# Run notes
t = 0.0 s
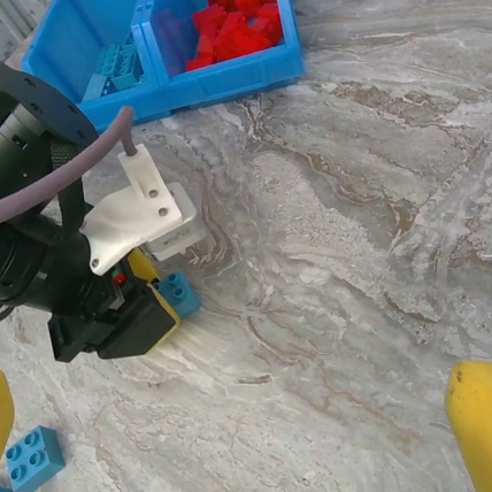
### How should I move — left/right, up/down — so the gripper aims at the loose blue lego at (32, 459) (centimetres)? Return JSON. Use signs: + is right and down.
{"right_cm": -14.0, "down_cm": 22.8}

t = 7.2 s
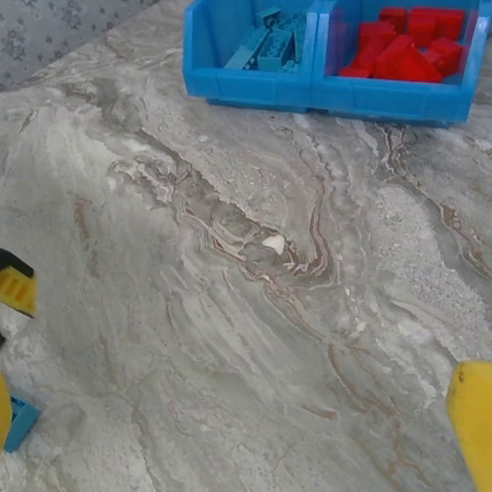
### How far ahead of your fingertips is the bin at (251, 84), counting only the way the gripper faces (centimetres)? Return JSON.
{"result_cm": 44.2}

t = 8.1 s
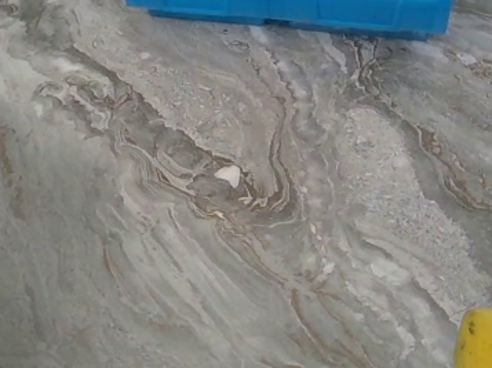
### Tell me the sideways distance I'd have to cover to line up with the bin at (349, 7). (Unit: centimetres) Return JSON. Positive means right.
{"right_cm": 14.2}

